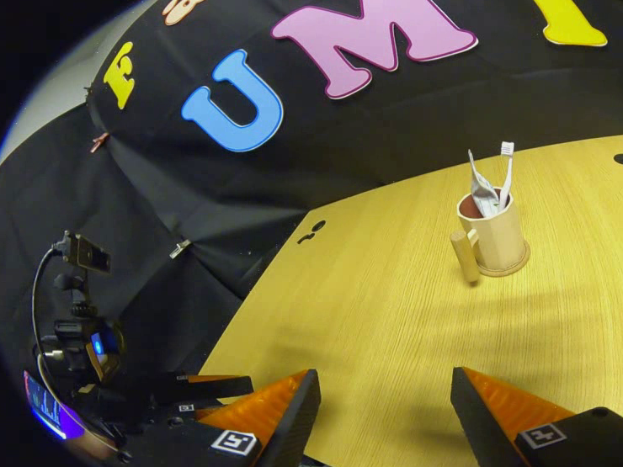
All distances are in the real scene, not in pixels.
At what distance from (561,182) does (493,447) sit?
20.53 inches

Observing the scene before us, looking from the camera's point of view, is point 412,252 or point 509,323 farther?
point 412,252

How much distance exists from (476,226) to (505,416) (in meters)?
0.271

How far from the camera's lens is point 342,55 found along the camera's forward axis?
1.538 feet

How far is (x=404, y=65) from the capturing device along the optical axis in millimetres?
444

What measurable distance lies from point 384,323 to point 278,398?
31.6cm

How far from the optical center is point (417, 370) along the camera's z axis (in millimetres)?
276

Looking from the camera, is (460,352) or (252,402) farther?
(460,352)

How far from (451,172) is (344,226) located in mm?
337

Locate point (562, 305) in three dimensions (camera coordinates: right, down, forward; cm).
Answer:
(27.6, 8.8, 19.4)

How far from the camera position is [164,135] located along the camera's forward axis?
808 millimetres

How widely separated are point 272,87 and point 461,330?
0.699m

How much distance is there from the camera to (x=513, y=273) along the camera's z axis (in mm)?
279

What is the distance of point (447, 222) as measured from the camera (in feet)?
1.517

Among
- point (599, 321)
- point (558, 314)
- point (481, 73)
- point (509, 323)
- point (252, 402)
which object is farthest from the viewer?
point (481, 73)

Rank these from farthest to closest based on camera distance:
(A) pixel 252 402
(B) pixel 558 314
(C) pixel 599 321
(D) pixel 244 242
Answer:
(D) pixel 244 242 → (B) pixel 558 314 → (C) pixel 599 321 → (A) pixel 252 402

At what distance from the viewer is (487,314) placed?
265 mm

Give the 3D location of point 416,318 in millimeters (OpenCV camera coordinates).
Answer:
(147, 139, 349)

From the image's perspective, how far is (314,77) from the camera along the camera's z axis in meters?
0.538

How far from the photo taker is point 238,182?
0.915 meters

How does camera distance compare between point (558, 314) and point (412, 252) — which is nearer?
point (558, 314)

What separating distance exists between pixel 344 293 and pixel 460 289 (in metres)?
0.245

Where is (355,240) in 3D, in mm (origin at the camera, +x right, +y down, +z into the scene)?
(107, 18, 651)
